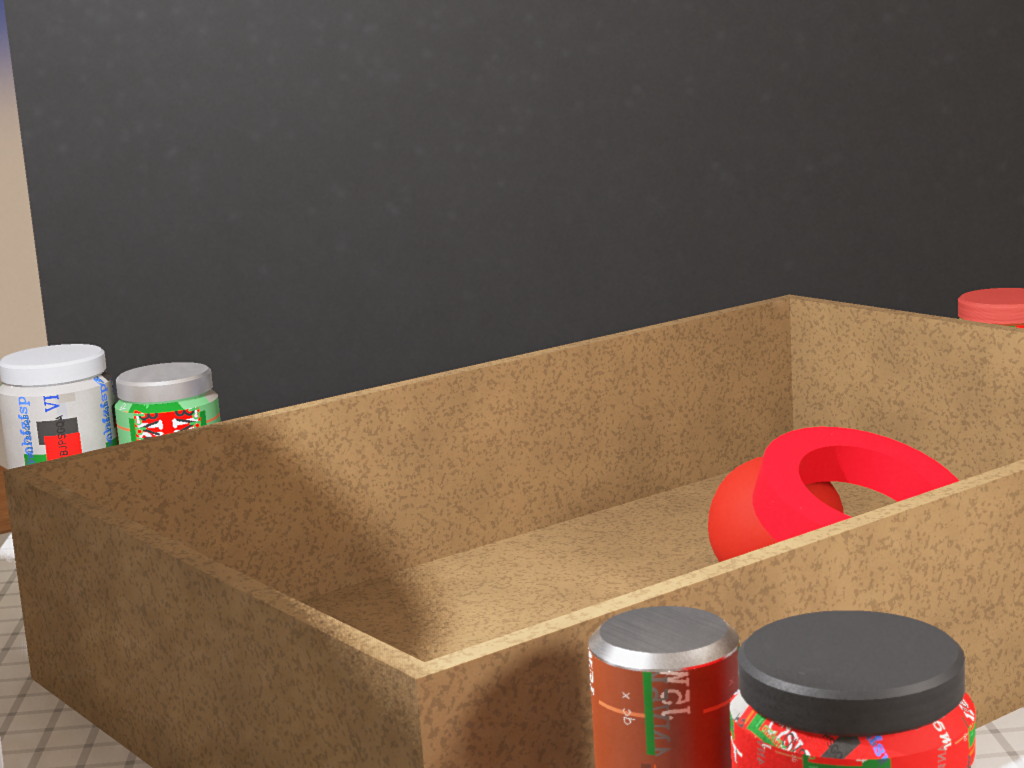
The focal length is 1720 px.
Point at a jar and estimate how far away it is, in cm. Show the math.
Position in the image: (851, 695)
Edges: (739, 688), (964, 688)
Apparent size = 964 - 739 = 225 px
Actual size ~ 7.0 cm
Distance = focal length * actual size / apparent size = 1720 * 7.0 / 225 = 53.5 cm
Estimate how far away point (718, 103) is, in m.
1.434
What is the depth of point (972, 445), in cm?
114.6
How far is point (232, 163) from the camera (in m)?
1.419
